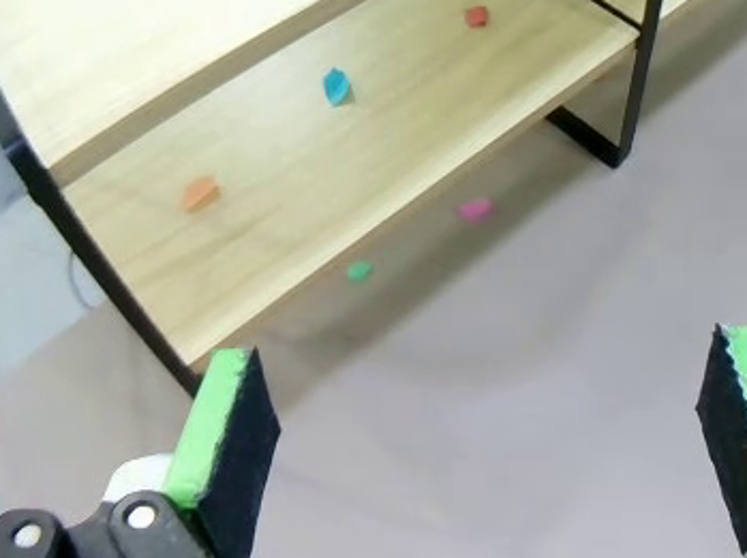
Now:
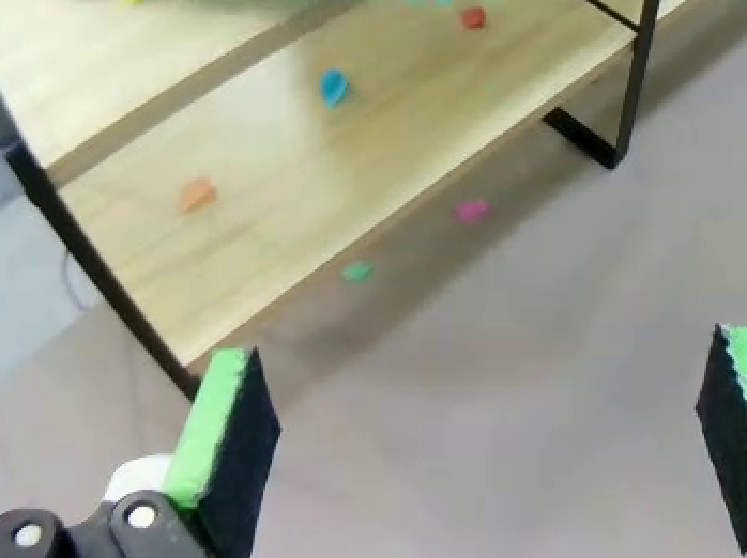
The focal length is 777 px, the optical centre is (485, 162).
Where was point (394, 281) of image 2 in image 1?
[398, 279]
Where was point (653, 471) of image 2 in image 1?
[656, 470]
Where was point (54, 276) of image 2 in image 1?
[58, 275]
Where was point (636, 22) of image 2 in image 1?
[639, 20]
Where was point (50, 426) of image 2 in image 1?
[53, 424]
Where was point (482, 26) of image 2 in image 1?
[486, 25]
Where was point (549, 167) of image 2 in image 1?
[552, 166]
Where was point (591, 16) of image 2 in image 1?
[594, 14]
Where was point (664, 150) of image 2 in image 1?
[667, 149]
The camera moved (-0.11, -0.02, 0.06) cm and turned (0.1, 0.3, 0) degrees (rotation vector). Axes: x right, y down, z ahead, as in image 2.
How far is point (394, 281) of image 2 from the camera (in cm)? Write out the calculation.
Match in image 1: (398, 279)
Lens distortion: small
Without the rotation = (398, 279) rotated by (-0.1, -0.3, 0) degrees = (394, 280)
Parallax in y = 280 − 281 = -1 px, too small to triangulate
Depth by eye ≈ 62.5 cm
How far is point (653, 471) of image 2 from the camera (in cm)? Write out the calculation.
Match in image 1: (656, 470)
Lens distortion: too large to triangulate
Depth by eye ≈ 52.6 cm
